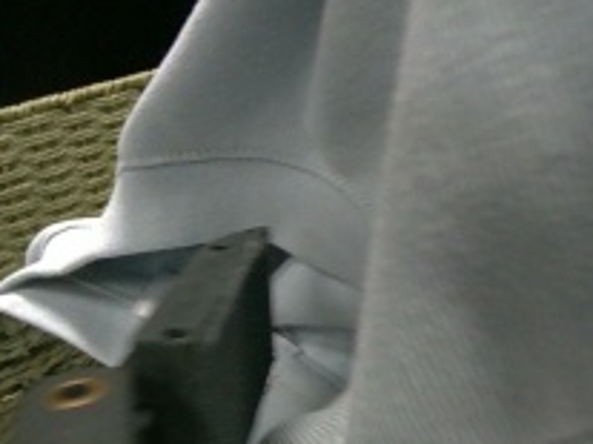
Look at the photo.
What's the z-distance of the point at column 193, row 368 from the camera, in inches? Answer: 3.3 inches
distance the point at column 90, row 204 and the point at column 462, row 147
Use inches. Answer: 16.3 inches
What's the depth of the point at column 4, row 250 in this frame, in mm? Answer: 433 millimetres
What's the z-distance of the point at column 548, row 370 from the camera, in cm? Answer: 6.6 centimetres
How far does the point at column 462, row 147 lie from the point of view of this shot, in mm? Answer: 64 millimetres
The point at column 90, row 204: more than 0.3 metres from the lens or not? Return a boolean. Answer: true
